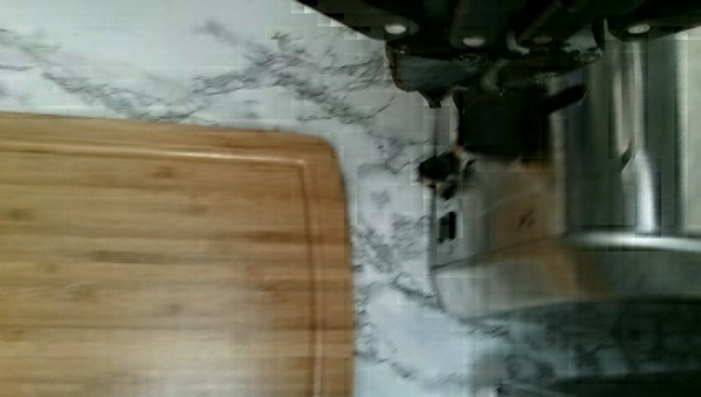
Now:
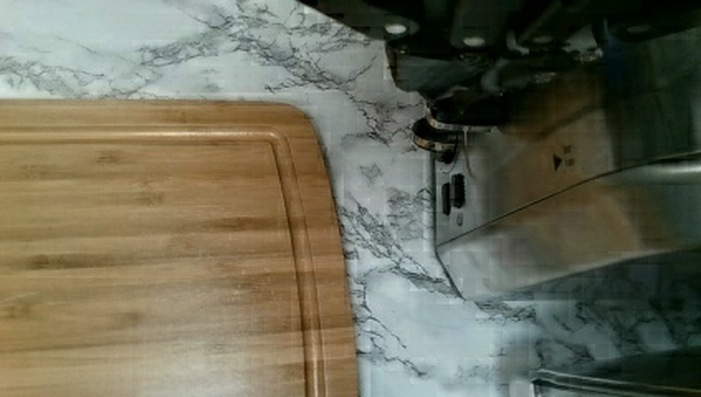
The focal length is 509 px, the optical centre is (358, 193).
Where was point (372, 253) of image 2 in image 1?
[376, 269]
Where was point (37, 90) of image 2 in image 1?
[105, 109]
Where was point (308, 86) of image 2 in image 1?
[333, 120]
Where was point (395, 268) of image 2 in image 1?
[394, 283]
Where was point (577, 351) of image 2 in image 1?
[542, 368]
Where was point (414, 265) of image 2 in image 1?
[410, 281]
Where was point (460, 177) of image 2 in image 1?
[453, 215]
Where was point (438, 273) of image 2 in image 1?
[430, 290]
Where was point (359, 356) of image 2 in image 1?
[355, 356]
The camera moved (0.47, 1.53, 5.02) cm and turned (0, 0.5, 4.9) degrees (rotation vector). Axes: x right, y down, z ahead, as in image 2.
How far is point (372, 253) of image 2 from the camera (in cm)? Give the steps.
Same point in image 1: (376, 269)
Lens distortion: small
Corrected for the turn = (376, 269) rotated by (0, -0.5, -4.9) degrees = (378, 267)
Disparity in y = 267 - 253 = 14 px
Pixels from centre = 267 - 193 = 74 px
Depth = (focal length * move down - pixels from centre * move ahead) / disparity = (509 * 1.53 - 74 * 5.02) / 14 = (778.77 - 371.48) / 14 = 407.29 / 14 = 29.1 cm
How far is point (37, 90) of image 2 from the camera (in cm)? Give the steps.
Same point in image 1: (105, 109)
Lens distortion: small
Corrected for the turn = (105, 109) rotated by (0, -0.5, -4.9) degrees = (93, 131)
Disparity in x = 93 - 37 = 56 px
Pixels from centre = 93 - 358 = -265 px
Depth = (focal length * move right - pixels from centre * move ahead) / disparity = (509 * 0.47 - (-265) * 5.02) / 56 = (239.23 - (-1330.3)) / 56 = 1569.53 / 56 = 28.0 cm
